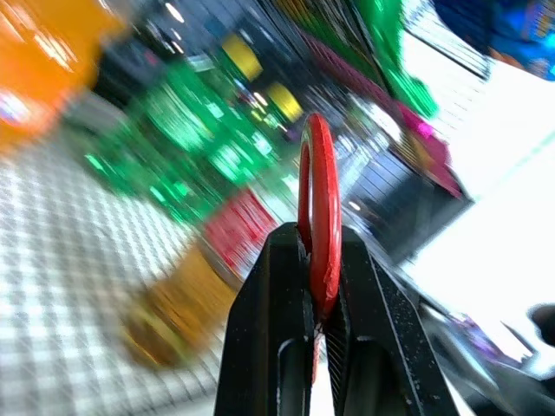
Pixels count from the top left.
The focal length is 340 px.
Prompt: Is point (187, 296) more remote from the camera than point (120, 132)? Write 1 for yes and 0 for no.
Response: 0

Prompt: Could you estimate how far point (365, 317) is from the camera? Answer in cm. Just the number.
Response: 6.0

Prompt: Give the range difference of point (185, 191) relative to point (21, 267). Answer in cm. Just the number.
Response: 15.8

Prompt: Give me the direct distance from point (21, 267) to point (78, 140). Answer in cm. Just the number.
Response: 15.8

